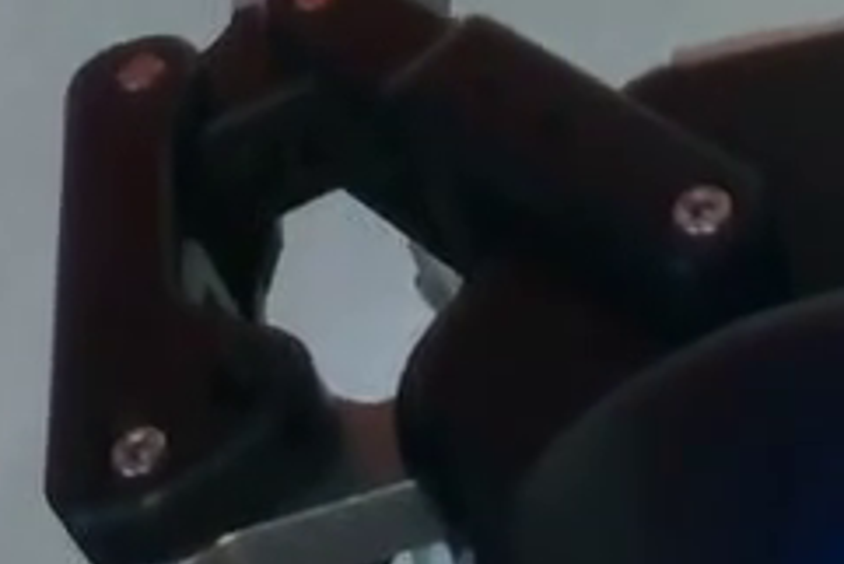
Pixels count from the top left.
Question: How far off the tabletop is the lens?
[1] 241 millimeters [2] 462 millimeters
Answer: 2

